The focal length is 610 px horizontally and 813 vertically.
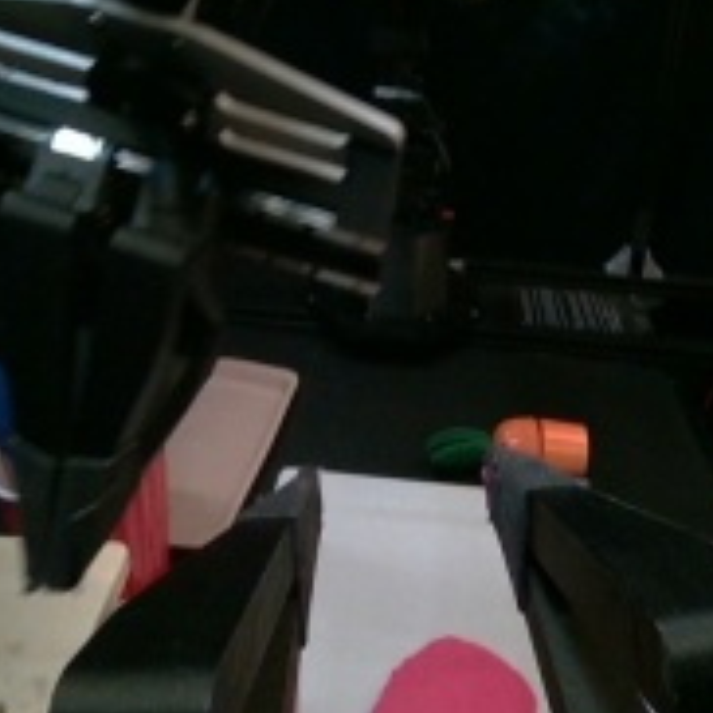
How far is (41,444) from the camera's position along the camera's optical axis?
16.4 cm

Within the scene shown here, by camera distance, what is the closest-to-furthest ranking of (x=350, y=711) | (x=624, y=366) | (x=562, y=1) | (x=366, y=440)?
(x=350, y=711) → (x=366, y=440) → (x=624, y=366) → (x=562, y=1)

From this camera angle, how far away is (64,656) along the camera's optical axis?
0.23 meters

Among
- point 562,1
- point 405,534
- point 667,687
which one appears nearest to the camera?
point 667,687

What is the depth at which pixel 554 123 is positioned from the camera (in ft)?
2.53

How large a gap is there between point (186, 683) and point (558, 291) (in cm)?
77.5

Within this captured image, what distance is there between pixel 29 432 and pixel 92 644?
0.10 m

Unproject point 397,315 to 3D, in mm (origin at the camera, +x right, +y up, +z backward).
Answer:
(44, 32, -650)

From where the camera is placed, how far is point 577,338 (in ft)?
2.17

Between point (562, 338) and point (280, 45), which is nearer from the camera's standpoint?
point (562, 338)

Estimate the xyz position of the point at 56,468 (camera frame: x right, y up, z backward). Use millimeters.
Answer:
(-78, -22, -164)

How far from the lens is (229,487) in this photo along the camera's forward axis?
482 mm

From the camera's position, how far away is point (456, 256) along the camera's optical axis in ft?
2.75

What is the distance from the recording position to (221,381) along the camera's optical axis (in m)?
0.61

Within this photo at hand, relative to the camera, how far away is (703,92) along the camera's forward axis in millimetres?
730

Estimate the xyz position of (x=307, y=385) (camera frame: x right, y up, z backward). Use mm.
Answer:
(-47, -22, -602)

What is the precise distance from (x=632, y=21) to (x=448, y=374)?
409 mm

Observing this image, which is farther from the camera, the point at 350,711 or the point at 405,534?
the point at 405,534

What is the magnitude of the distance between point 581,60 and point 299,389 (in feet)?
1.54

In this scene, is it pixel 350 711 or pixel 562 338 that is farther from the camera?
pixel 562 338

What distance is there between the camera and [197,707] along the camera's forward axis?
70mm
